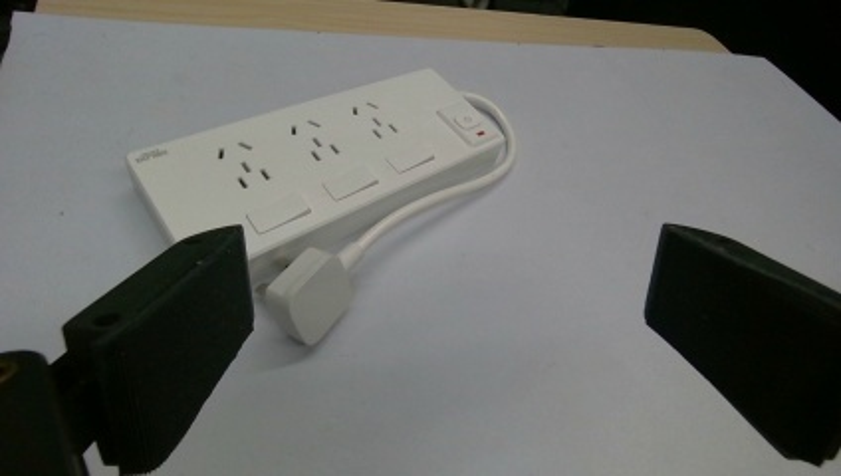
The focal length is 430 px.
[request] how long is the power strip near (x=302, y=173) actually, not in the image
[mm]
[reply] 210
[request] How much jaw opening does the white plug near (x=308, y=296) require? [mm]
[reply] 38
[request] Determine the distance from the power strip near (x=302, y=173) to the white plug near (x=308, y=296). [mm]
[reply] 78
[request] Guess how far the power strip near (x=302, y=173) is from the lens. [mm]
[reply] 237
